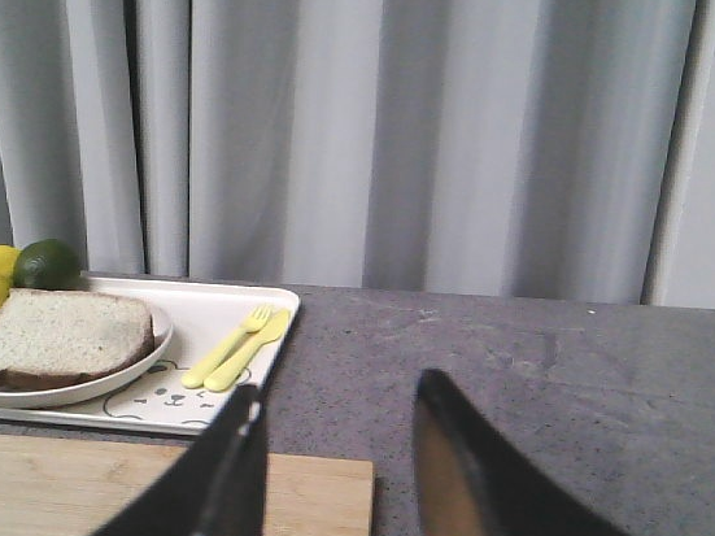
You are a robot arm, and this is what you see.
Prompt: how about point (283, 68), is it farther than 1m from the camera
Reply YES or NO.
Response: NO.

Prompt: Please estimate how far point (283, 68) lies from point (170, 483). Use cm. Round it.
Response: 73cm.

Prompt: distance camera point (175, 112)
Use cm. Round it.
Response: 72cm.

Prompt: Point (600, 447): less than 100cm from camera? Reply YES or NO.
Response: YES.

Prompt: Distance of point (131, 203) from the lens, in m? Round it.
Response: 0.77m.

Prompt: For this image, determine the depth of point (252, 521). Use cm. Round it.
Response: 9cm.

